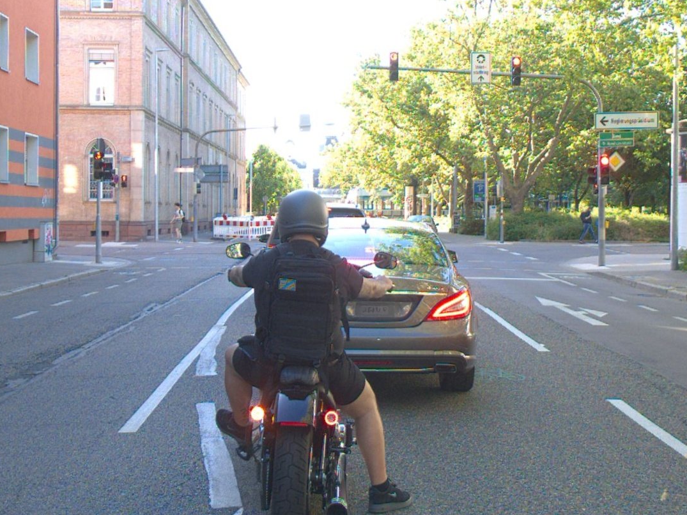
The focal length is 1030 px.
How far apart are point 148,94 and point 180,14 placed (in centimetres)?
1067

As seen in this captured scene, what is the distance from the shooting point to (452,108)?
199 ft

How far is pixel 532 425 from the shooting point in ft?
24.7

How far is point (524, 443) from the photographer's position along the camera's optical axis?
22.8 ft

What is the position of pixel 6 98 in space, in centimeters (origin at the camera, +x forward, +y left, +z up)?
(2635, 863, 389)

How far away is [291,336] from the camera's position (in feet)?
15.8

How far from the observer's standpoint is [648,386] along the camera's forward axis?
9301 millimetres

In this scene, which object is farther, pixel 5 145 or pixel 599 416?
pixel 5 145

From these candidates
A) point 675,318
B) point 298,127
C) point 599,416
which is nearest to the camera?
point 599,416

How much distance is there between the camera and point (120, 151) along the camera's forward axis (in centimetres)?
4802

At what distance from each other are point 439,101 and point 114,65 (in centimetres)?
1999

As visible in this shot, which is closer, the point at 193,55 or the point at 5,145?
the point at 5,145

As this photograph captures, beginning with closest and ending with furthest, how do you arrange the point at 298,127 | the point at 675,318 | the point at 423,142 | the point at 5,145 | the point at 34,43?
1. the point at 675,318
2. the point at 5,145
3. the point at 34,43
4. the point at 298,127
5. the point at 423,142

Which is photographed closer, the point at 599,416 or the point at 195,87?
the point at 599,416

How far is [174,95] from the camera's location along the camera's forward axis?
57.1 metres

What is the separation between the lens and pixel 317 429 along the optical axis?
4.47 metres

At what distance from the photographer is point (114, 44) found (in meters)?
47.8

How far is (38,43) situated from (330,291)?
2669 centimetres

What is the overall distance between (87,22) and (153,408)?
4261cm

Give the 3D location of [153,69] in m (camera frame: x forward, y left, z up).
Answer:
(50.88, 9.40, 8.85)

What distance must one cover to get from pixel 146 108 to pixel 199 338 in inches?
1542

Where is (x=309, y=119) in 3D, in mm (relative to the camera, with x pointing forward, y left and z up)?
(51746, 1698, 6642)

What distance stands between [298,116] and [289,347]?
4735cm
